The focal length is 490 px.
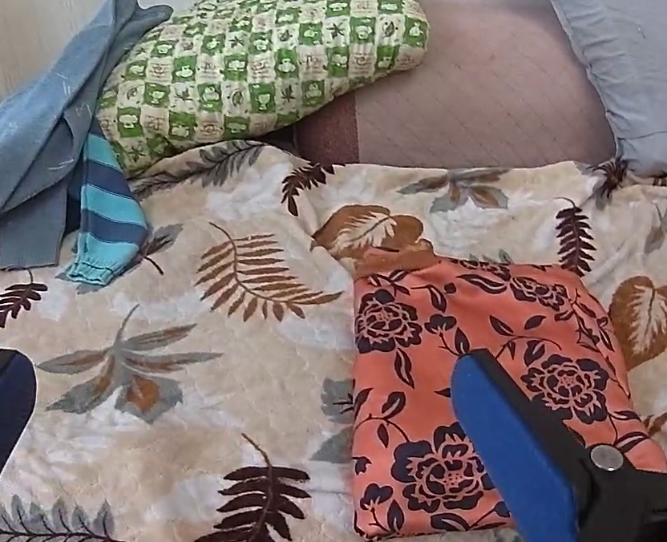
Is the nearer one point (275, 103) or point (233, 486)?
point (233, 486)

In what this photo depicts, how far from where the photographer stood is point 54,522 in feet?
0.967

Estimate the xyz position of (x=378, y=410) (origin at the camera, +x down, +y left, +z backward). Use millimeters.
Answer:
(103, -36, -356)

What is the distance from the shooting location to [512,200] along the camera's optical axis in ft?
2.151

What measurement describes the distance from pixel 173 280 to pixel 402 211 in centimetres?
30.7

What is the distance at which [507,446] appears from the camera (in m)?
0.091

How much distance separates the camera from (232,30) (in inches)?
25.98

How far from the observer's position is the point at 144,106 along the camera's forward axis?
61.8 cm

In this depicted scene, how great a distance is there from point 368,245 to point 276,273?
0.390 ft

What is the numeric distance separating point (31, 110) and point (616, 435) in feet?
2.472

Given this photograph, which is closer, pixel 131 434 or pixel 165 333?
pixel 131 434

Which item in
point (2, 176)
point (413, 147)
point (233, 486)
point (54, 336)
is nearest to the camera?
point (233, 486)

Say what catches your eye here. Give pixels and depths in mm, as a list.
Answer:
- pink bolster (466, 94): 726 mm
- green checked cushion (266, 62): 639 mm
- folded orange garment (421, 389): 371 mm
- cream blanket (162, 422): 371 mm
- pale blue pillow (635, 30): 611 mm
- blue cloth (10, 158): 513 mm

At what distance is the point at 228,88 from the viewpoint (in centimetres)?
63.8

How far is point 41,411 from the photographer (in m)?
0.373

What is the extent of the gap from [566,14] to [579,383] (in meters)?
0.639

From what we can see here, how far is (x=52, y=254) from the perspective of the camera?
55.6 centimetres

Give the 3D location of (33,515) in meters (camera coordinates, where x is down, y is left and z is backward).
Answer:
(0.201, 0.219, -0.296)
